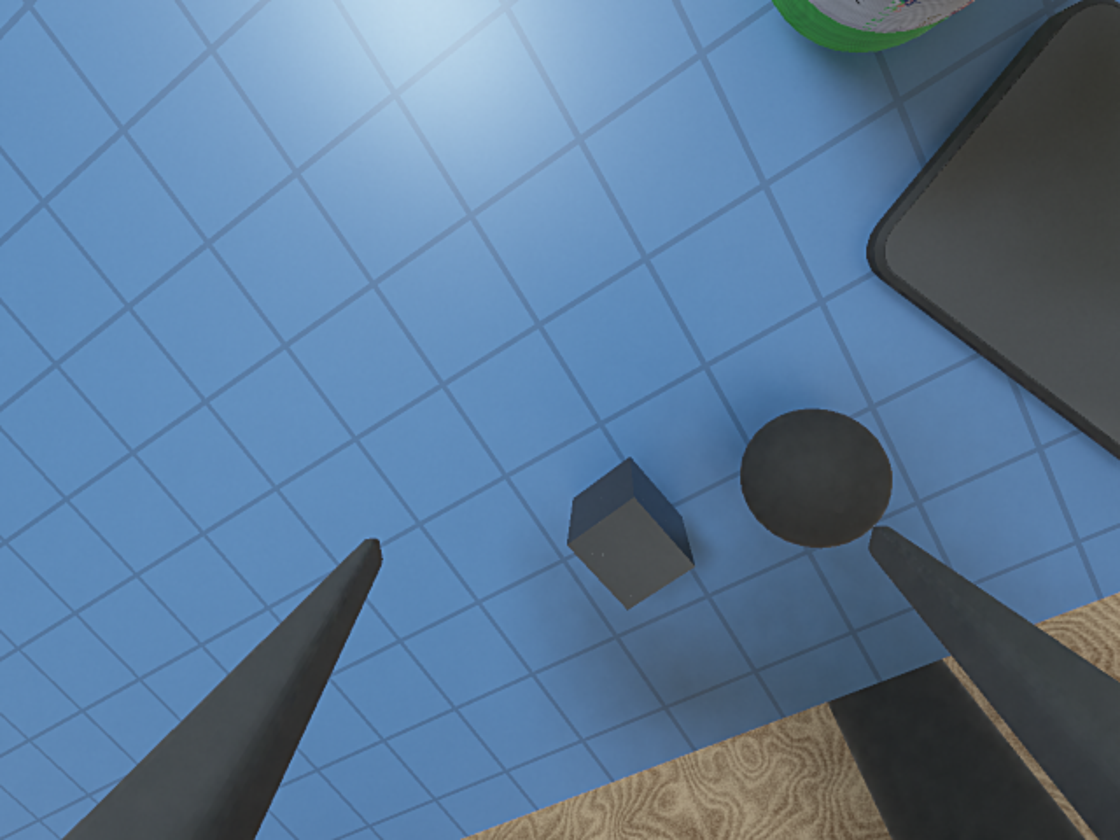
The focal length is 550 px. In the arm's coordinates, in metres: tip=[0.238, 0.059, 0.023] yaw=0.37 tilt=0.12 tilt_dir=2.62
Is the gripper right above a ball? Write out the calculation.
Ball: pixel (816, 478)
Spot straight below the gripper: (617, 424)
Offset right in the image: about 0.051 m
Offset up in the image: about -0.002 m
Image right, in the arm's axes = (cos(yaw), sin(yaw)) = (cos(0.37), sin(0.37)) = (0.932, 0.362)
Image up, in the arm's axes = (-sin(yaw), cos(yaw)) = (-0.362, 0.932)
Move = offset right * image right + offset up * image up = 0.051 * (0.932, 0.362) + (-0.002) * (-0.362, 0.932) = (0.048, 0.017) m
New position = tip + move = (0.238, 0.059) + (0.048, 0.017) = (0.286, 0.076) m
Distance to move = sqrt(0.048^2 + 0.017^2) = 0.051 m
Lined up (within 0.02 m)? 0.051 >= 0.02, so no
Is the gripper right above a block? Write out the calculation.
Block: pixel (629, 534)
Spot straight below the gripper: (617, 424)
Offset right in the image: about 0.003 m
Offset up in the image: about -0.024 m
Image right, in the arm's axes = (cos(yaw), sin(yaw)) = (cos(0.37), sin(0.37)) = (0.932, 0.362)
Image up, in the arm's axes = (-sin(yaw), cos(yaw)) = (-0.362, 0.932)
Move = offset right * image right + offset up * image up = 0.003 * (0.932, 0.362) + (-0.024) * (-0.362, 0.932) = (0.011, -0.021) m
New position = tip + move = (0.238, 0.059) + (0.011, -0.021) = (0.249, 0.038) m
Distance to move = sqrt(0.011^2 + (-0.021)^2) = 0.024 m
Lined up (within 0.02 m)? 0.024 >= 0.02, so no
